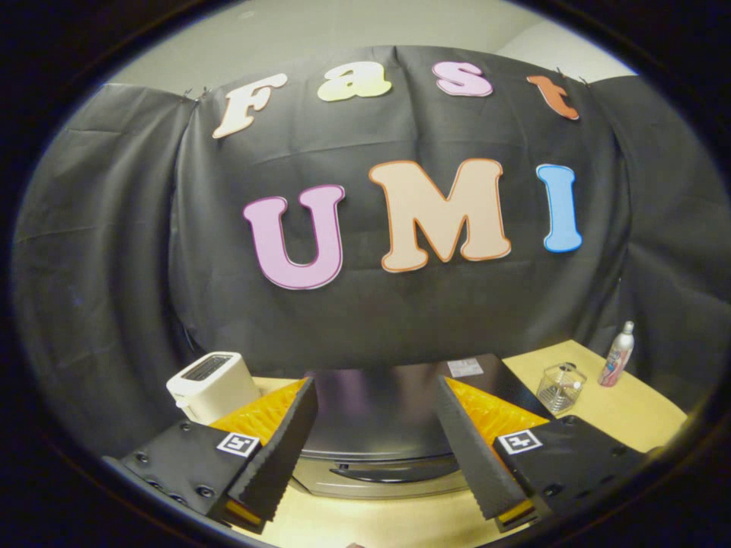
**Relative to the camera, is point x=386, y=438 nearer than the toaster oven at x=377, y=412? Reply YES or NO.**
YES

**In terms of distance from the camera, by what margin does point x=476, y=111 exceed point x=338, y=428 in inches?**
11.8

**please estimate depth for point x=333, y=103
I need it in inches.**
22.7

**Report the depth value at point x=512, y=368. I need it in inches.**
22.0

